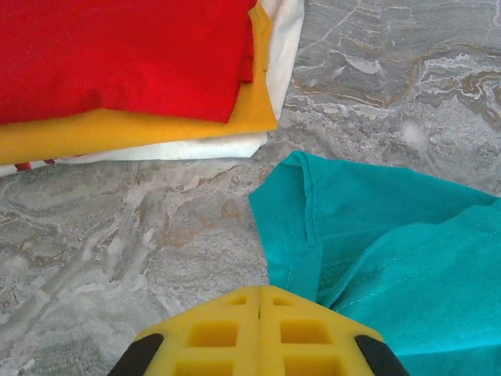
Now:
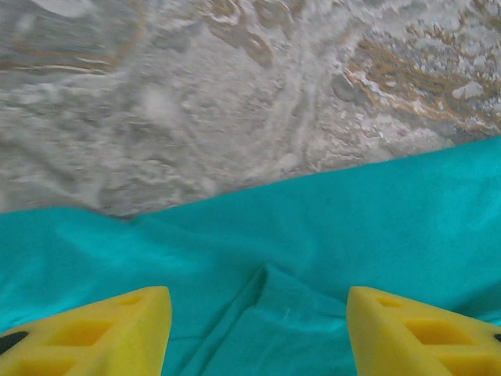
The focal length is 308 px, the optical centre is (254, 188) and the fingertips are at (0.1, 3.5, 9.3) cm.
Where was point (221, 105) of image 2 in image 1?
[457, 145]
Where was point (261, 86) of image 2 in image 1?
[490, 141]
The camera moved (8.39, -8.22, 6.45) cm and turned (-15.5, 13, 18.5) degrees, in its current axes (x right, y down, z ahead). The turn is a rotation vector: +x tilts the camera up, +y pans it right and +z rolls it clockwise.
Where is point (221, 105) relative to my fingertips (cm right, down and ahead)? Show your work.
Same point in image 1: (457, 145)
Lens distortion: small
Corrected for the turn = (457, 145) rotated by (15.5, -13, -18.5) degrees = (348, 13)
Shift in x = 348 - 221 = 127 px
Pixels from centre = 348 - 254 = 94 px
Depth = (focal length · move right - pixels from centre · move ahead) / shift = (308 · 8.39 - 94 · 6.45) / 127 = (2584.12 - 606.3) / 127 = 1977.82 / 127 = 15.6 cm
Right of the camera = (x - centre x) · depth / focal length = (221 - 254) · 15.6 / 308 = -1.7 cm
Down from the camera = (y - centre y) · depth / focal length = (105 - 188) · 15.6 / 308 = -4.2 cm
From the fingertips = (right, down, depth) - fingertips = (-1.7, -4.2, 15.6) - (0.1, 3.5, 9.3) = (-1.8, -7.7, 6.3) cm
Would closing now pinch that exact spot? no
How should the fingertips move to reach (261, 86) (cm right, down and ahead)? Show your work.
Same point in image 1: (490, 141)
Lens distortion: small
Corrected for the turn = (490, 141) rotated by (15.5, -13, -18.5) degrees = (375, 1)
Shift in x = 375 - 261 = 114 px
Pixels from centre = 375 - 254 = 121 px
Depth = (focal length · move right - pixels from centre · move ahead) / shift = (308 · 8.39 - 121 · 6.45) / 114 = (2584.12 - 780.45) / 114 = 1803.67 / 114 = 15.8 cm
Right of the camera = (x - centre x) · depth / focal length = (261 - 254) · 15.8 / 308 = 0.4 cm
Down from the camera = (y - centre y) · depth / focal length = (86 - 188) · 15.8 / 308 = -5.2 cm
From the fingertips = (right, down, depth) - fingertips = (0.4, -5.2, 15.8) - (0.1, 3.5, 9.3) = (0.3, -8.7, 6.5) cm
Would closing now pinch that exact spot? no
